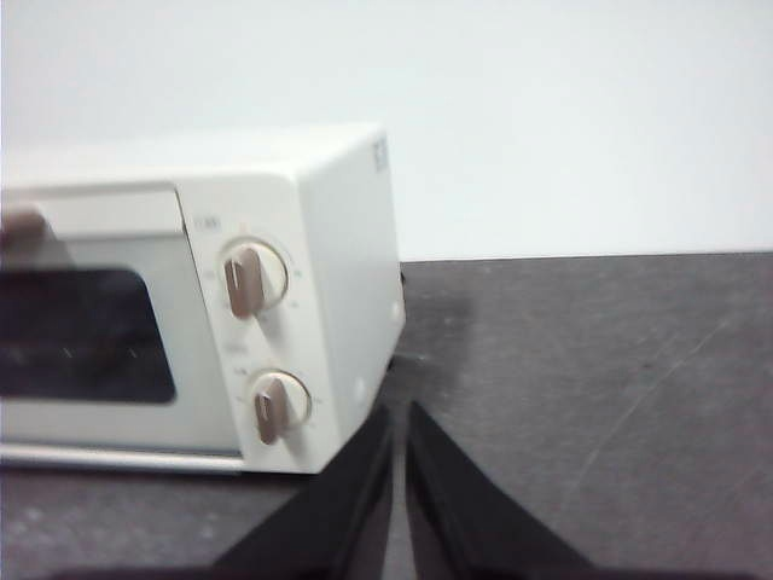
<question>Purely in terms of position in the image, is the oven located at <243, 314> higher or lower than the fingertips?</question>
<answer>Higher</answer>
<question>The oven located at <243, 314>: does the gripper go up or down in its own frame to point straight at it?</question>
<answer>Down</answer>
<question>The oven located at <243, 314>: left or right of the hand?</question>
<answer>Left</answer>
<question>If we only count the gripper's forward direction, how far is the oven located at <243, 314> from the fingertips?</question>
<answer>5.6 in</answer>
